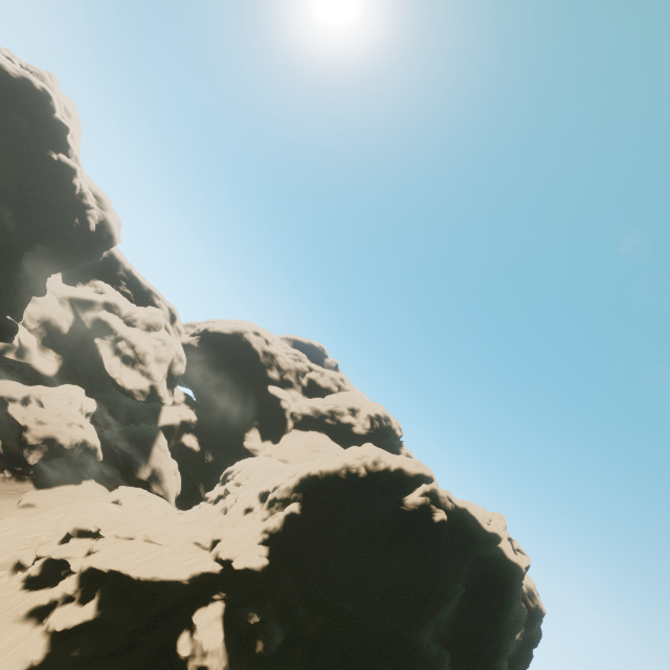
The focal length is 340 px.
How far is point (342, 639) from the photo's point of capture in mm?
34031

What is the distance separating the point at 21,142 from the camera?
52.0 metres

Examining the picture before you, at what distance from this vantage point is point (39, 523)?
38344mm

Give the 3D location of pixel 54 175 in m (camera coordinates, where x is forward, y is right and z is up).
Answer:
(57.78, -48.30, 27.54)

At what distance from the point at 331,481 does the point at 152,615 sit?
1926cm

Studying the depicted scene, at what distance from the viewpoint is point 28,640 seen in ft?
86.0

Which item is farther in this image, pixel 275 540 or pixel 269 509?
pixel 269 509

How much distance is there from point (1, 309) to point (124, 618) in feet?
183

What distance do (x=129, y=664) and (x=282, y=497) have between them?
17627 millimetres

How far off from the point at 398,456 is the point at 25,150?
72630 millimetres

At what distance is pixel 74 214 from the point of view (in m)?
61.3

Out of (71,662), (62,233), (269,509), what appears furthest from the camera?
(62,233)

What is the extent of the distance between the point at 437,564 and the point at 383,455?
1174 centimetres

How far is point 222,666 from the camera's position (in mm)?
27188

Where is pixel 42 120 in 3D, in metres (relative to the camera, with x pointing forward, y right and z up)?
(55.56, -48.53, 35.51)

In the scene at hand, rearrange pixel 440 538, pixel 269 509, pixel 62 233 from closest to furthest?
pixel 440 538 → pixel 269 509 → pixel 62 233

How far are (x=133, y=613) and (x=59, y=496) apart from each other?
25611 mm

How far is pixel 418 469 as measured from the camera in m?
38.8

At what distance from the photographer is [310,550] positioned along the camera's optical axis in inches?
1401

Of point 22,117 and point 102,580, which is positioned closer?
point 102,580

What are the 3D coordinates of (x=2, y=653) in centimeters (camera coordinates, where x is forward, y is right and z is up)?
(2567, -2547, -2443)

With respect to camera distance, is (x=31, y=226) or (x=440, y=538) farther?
(x=31, y=226)

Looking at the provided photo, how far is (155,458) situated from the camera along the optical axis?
7469 centimetres
